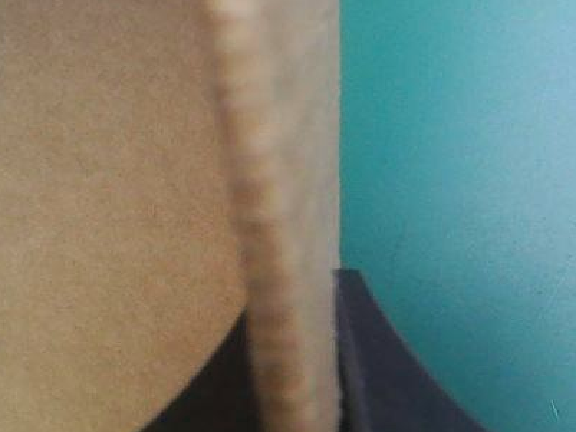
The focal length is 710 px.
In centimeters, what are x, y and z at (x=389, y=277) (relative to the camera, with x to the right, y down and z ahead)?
(5.7, 3.4, 40.4)

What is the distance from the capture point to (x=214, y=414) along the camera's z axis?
0.261 ft

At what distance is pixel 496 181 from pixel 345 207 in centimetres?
8.8

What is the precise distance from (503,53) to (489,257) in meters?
0.12

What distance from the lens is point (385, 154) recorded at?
16.68 inches

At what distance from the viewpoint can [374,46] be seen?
0.45 meters

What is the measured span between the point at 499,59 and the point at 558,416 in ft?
0.64

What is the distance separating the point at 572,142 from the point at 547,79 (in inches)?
1.60

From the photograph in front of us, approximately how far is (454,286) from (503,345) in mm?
38

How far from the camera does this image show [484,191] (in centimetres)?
39.5

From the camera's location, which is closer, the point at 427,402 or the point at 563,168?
the point at 427,402

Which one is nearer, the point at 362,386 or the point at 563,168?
the point at 362,386

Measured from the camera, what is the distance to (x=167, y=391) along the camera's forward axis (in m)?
0.20

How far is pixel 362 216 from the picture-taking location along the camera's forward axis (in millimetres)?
419

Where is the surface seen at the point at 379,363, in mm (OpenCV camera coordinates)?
(11, 18, 91)

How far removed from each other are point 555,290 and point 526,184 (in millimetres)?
58

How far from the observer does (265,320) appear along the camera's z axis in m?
0.10

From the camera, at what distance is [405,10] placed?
1.457 feet

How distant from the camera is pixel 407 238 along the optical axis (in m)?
0.41

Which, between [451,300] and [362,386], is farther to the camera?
[451,300]

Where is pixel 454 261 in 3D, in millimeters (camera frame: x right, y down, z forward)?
(91, 25, 393)
